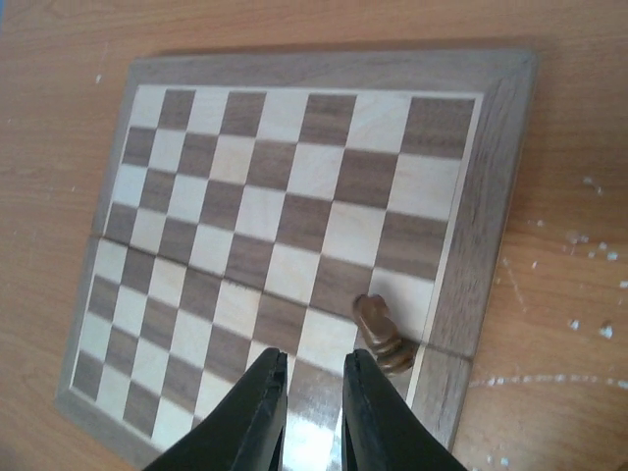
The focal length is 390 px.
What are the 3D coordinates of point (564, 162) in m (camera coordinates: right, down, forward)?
(0.121, -0.034, 0.183)

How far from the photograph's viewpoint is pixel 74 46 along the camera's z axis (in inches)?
15.28

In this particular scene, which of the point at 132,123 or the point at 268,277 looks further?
the point at 132,123

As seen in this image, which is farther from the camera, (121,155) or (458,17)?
(121,155)

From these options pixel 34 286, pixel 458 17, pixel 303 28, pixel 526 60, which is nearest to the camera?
pixel 526 60

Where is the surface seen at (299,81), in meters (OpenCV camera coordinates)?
(-0.008, -0.090, 0.228)

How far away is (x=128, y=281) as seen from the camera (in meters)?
0.277

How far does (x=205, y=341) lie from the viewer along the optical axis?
0.240 meters

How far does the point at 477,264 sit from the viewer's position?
174 mm

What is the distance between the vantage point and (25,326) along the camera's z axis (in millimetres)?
377

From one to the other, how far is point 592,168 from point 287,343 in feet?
0.574

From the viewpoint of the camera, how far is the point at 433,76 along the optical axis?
19.2 centimetres

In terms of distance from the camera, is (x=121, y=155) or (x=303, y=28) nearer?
(x=303, y=28)

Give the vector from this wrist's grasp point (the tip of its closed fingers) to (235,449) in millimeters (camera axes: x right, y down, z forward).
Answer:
(-12, -3, -44)

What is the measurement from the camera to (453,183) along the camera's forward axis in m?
0.182

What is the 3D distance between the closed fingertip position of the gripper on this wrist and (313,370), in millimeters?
117

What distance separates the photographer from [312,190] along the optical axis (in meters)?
0.216

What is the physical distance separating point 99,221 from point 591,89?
32.8cm

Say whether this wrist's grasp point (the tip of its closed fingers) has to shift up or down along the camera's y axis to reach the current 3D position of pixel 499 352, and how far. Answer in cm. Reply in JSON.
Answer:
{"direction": "down", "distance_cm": 2.6}

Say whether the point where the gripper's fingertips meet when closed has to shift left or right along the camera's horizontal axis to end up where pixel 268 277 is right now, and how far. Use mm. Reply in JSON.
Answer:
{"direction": "left", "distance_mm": 28}

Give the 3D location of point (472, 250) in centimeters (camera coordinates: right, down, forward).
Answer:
(7.3, 0.8, 17.5)

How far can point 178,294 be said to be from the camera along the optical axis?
0.254m

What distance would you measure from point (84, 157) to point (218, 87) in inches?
7.28

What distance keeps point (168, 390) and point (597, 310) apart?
247 millimetres

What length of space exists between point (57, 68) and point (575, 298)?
0.494m

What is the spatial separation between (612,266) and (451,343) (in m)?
0.080

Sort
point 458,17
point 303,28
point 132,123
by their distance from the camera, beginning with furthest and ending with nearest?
point 132,123, point 303,28, point 458,17
